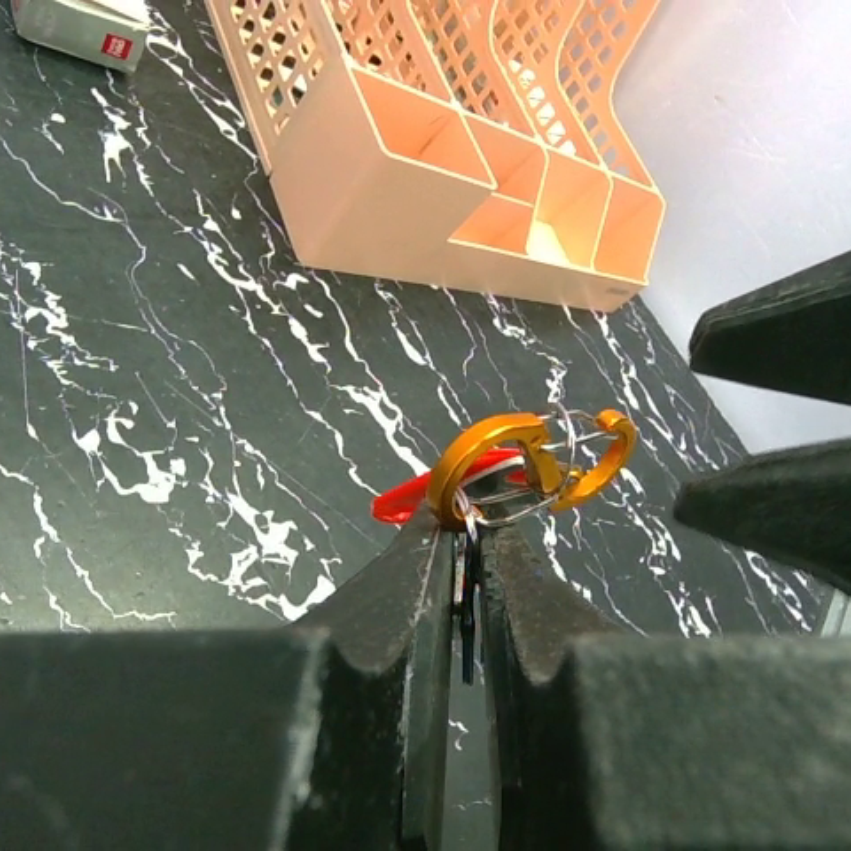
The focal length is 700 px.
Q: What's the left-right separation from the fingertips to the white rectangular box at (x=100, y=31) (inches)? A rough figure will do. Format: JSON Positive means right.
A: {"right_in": -7}
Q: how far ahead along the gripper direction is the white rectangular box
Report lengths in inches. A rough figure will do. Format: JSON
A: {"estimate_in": 12}
